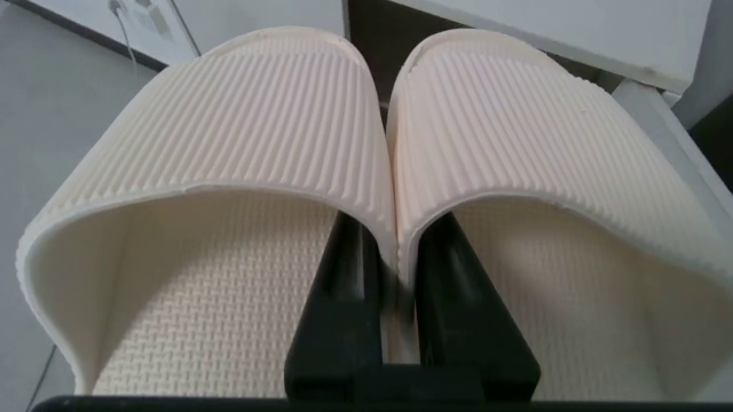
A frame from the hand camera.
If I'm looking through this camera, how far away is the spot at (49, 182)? Around 1289 millimeters.
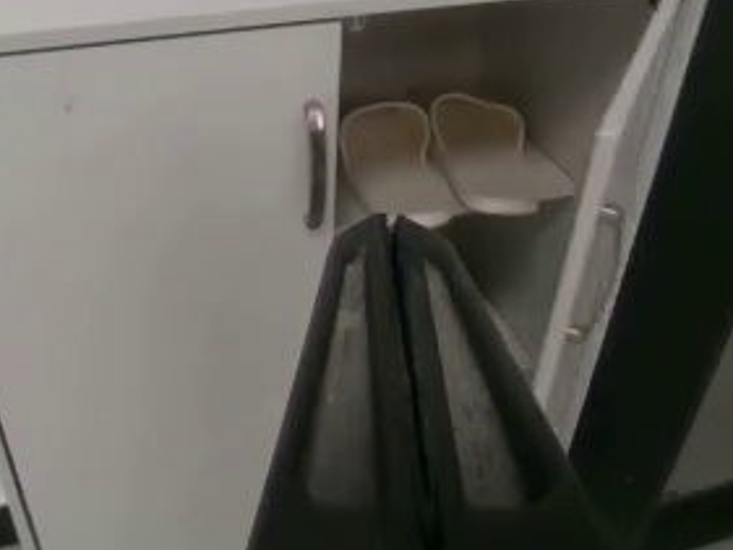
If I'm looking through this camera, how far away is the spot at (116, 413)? Around 575 millimeters.
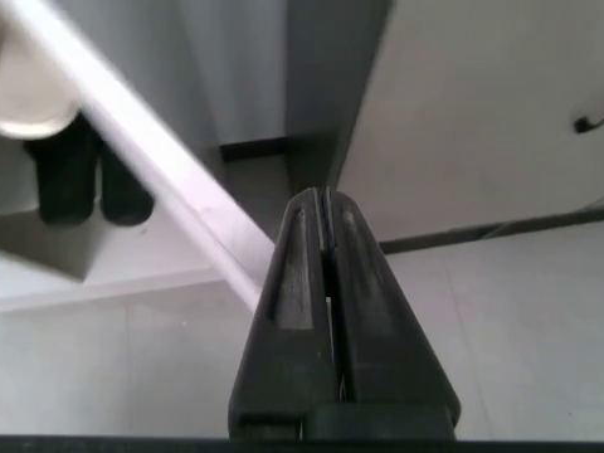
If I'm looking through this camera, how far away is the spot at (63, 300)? Around 972 millimeters.
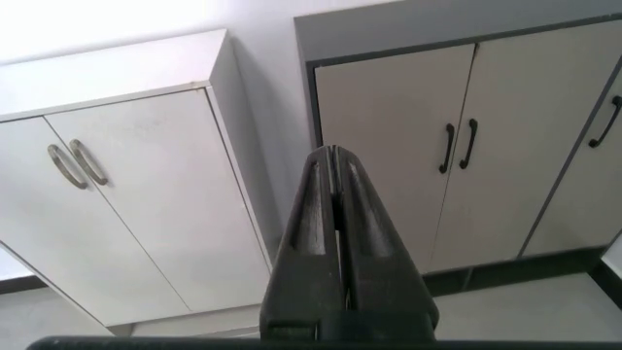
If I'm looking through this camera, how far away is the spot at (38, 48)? Around 642 millimeters.
